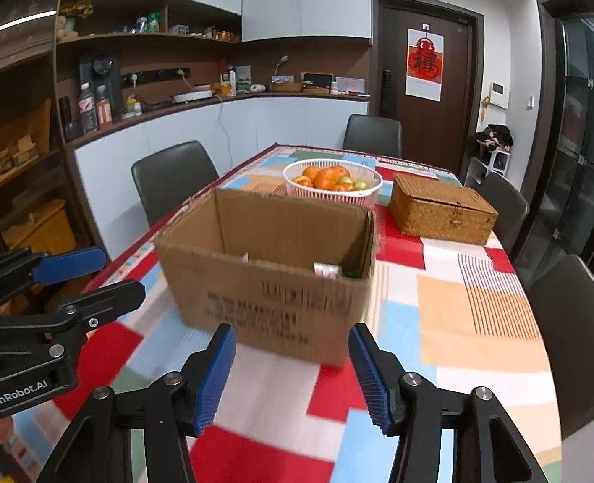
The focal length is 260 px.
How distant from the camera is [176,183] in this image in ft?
2.929

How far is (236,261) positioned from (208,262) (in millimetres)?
35

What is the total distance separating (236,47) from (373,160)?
1886 mm

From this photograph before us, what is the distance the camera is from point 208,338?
12.74 inches

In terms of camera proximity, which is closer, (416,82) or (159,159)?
(159,159)

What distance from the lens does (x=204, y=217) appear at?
0.355 m

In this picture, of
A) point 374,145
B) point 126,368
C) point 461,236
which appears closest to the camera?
point 126,368

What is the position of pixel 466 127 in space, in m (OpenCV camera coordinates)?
(1.514, -1.049, 1.803)

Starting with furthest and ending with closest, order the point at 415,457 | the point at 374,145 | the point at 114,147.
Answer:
the point at 374,145 → the point at 114,147 → the point at 415,457

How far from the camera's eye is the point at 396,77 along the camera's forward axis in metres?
1.841

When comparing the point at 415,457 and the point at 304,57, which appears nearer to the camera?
the point at 415,457

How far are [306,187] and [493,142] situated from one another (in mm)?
1919

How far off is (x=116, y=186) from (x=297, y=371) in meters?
1.054

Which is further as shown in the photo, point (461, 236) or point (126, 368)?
point (461, 236)

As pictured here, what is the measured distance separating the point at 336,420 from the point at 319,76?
7.416ft

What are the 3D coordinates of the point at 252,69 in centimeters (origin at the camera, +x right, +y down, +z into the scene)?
(-39.4, -158.4, 197.2)

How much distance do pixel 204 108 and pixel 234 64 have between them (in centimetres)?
109.2

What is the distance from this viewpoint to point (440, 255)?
0.484m

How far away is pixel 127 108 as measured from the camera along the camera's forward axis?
110.6 centimetres

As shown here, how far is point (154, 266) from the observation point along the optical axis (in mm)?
445

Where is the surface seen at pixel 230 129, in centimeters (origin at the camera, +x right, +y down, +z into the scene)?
(-45.3, -78.0, 162.9)

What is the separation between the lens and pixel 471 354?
0.290 meters

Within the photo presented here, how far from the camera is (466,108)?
174.6 cm
